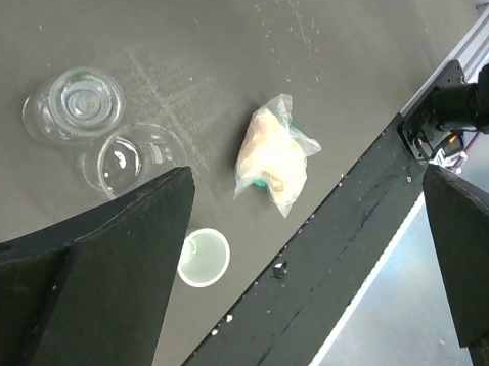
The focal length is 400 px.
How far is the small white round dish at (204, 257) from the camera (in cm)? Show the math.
True size ≈ 4.4 cm
Edge pixels: (197, 287), (212, 229)
Size in the image = √((212 − 197)² + (287 − 229)²) = 60 px
Depth = focal length × true size / size in the image = 400 × 4.4 / 60 = 29.3 cm
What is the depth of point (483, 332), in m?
0.098
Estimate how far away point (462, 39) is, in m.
0.690
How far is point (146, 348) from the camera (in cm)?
10.8
